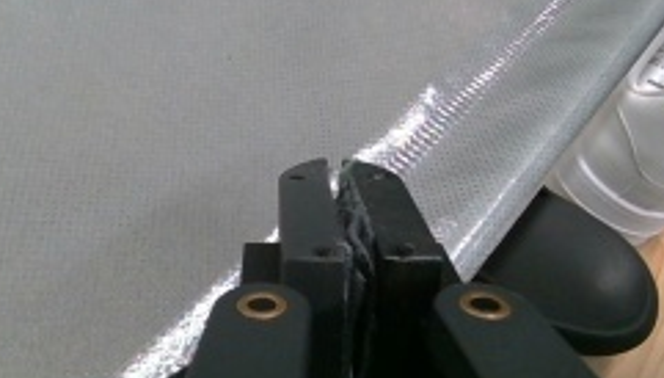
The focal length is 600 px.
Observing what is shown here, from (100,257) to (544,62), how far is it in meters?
0.120

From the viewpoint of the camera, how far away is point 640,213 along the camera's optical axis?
359 mm

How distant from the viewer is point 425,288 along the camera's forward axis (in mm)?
81

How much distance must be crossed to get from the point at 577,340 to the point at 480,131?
207mm

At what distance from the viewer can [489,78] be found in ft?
0.522

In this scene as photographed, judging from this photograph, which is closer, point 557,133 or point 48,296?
point 48,296

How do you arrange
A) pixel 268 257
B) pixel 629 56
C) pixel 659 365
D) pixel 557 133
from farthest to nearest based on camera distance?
pixel 659 365, pixel 629 56, pixel 557 133, pixel 268 257

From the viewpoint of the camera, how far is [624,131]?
34.2cm

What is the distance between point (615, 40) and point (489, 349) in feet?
0.414

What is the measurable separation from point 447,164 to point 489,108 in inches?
0.96

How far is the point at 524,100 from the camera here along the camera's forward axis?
15.0 cm

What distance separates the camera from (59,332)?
4.11 inches

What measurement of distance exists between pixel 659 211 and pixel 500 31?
9.48 inches

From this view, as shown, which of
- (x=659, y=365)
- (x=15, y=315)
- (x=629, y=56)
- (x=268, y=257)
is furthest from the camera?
(x=659, y=365)

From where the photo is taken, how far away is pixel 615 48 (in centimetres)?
16.1

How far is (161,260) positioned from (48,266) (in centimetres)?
2.6

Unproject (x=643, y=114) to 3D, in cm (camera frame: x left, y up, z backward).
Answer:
(-16.4, 3.9, -33.4)

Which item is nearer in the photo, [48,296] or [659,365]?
[48,296]

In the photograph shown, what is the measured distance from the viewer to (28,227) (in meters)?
0.123

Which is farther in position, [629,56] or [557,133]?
[629,56]

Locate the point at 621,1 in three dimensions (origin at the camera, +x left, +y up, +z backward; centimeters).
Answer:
(-8.1, 5.3, -17.7)

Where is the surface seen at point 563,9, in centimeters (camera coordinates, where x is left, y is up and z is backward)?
(-6.5, 5.1, -17.7)

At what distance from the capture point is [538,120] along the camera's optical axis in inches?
5.69
